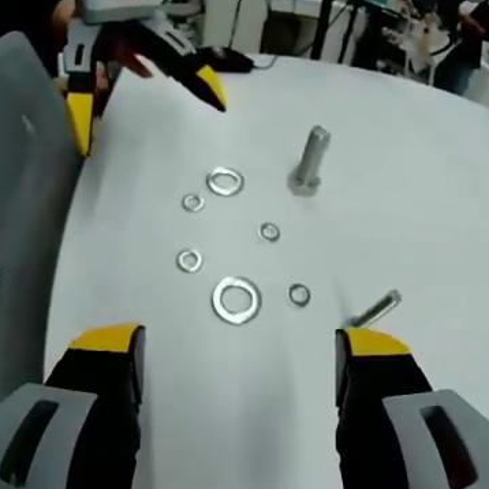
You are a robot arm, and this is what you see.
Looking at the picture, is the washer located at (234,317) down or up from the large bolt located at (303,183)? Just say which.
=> Down
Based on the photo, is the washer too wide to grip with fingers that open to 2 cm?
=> Yes
